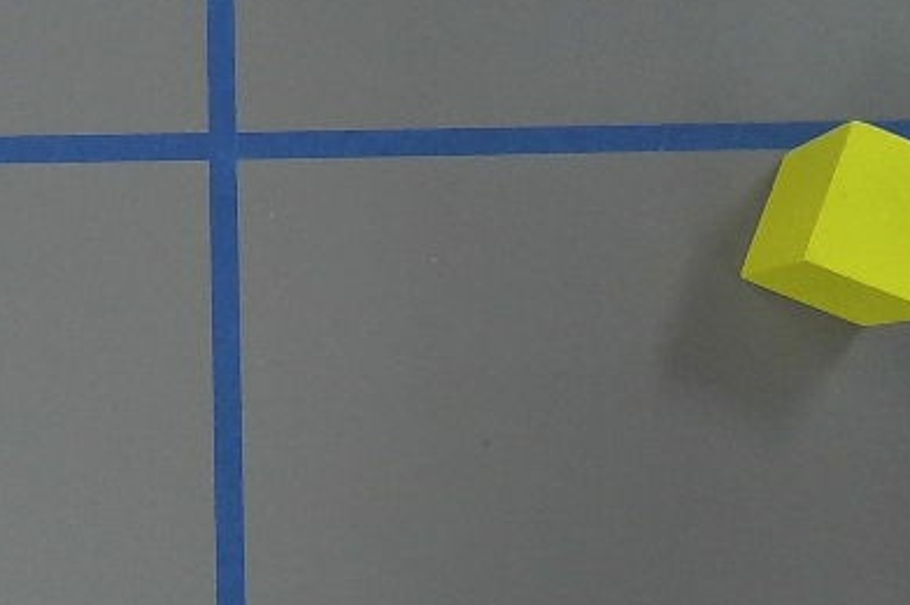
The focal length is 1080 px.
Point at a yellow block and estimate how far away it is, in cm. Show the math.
Location: (871, 215)
Edge pixels: (835, 313), (902, 139)
Apparent span = sqrt((902 - 835)**2 + (313 - 139)**2) = 186 px
Real span ~ 6.3 cm
Distance from the camera = focal length * real span / apparent span = 1080 * 6.3 / 186 = 36.6 cm
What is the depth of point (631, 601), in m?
0.383
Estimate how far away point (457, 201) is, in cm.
38.9
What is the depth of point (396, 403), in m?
0.385
